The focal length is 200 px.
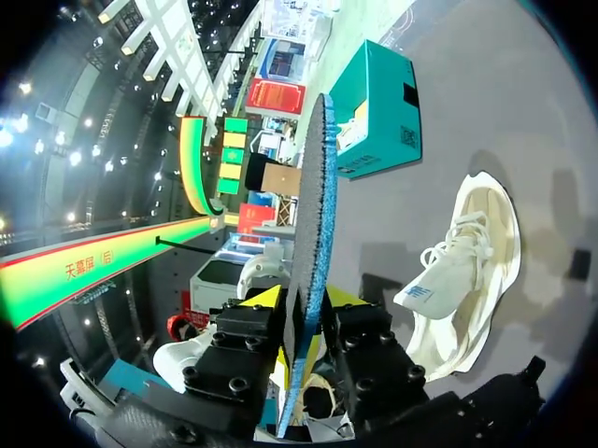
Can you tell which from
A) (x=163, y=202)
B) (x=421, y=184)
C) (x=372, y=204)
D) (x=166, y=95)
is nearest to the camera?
(x=421, y=184)

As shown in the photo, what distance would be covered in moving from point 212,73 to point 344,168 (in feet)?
29.389

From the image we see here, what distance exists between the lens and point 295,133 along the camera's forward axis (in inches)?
261.23

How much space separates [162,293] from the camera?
5830 millimetres

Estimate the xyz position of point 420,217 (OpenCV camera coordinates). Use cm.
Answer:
(23.1, 0.7, 34.2)

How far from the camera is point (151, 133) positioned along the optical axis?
178.70 inches

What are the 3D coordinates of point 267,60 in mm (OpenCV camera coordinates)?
(-1397, -6055, 5948)

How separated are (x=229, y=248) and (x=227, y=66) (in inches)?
299.98

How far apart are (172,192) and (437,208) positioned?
831.9 centimetres

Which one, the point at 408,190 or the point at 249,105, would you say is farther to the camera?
the point at 249,105

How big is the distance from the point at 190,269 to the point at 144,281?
2.012 meters

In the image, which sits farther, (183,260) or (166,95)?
(183,260)

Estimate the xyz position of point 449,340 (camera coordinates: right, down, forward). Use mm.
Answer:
(179, 153, 154)

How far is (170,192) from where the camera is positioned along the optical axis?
21.142 ft

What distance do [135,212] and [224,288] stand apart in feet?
12.519

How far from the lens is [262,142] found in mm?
6817

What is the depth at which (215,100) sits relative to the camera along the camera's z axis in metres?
6.742

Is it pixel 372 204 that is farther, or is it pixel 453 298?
pixel 372 204

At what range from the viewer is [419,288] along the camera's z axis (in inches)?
6.07

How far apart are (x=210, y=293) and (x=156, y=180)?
4310 mm

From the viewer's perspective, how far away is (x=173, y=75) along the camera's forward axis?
4.234 m

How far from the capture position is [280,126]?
687.0 cm

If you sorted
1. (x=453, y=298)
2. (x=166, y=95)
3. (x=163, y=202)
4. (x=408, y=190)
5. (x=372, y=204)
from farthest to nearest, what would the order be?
1. (x=163, y=202)
2. (x=166, y=95)
3. (x=372, y=204)
4. (x=408, y=190)
5. (x=453, y=298)
